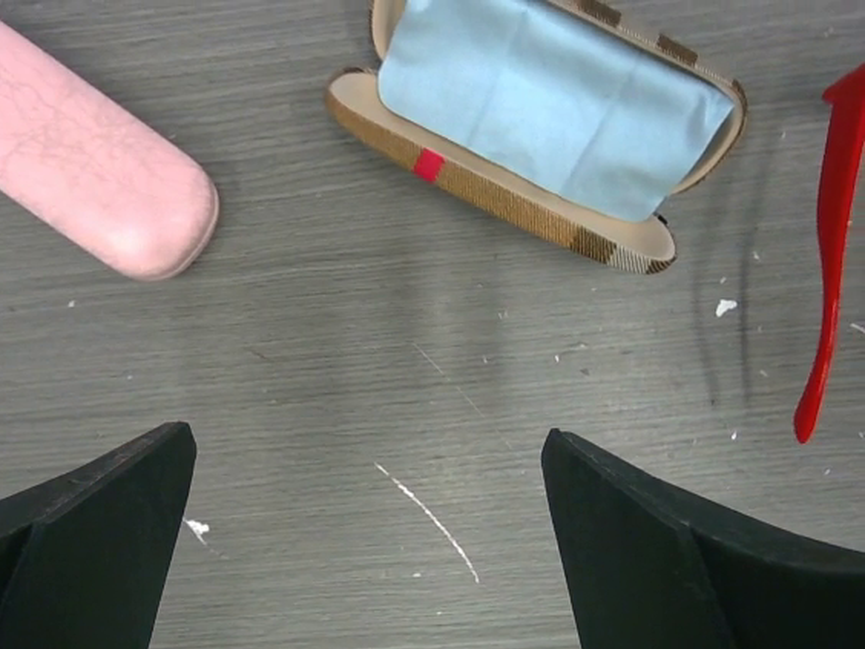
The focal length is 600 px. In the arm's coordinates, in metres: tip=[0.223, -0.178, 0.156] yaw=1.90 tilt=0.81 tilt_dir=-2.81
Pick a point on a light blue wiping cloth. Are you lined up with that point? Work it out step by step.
Light blue wiping cloth: pixel (516, 80)
Spot straight below the gripper: (370, 384)
Gap right in the picture: about 0.060 m
Gap up in the picture: about 0.132 m
Picture right, in the arm's axes = (cos(yaw), sin(yaw)) = (cos(1.90), sin(1.90)) = (-0.323, 0.946)
Picture up, in the arm's axes = (-sin(yaw), cos(yaw)) = (-0.946, -0.323)
Move = gap right * picture right + gap up * picture up = 0.060 * (-0.323, 0.946) + 0.132 * (-0.946, -0.323) = (-0.144, 0.014) m
Goal = tip + move = (0.223, -0.178) + (-0.144, 0.014) = (0.079, -0.164) m
Distance to move = sqrt((-0.144)^2 + 0.014^2) = 0.145 m
Lined up (within 0.02 m)? 0.145 >= 0.02, so no
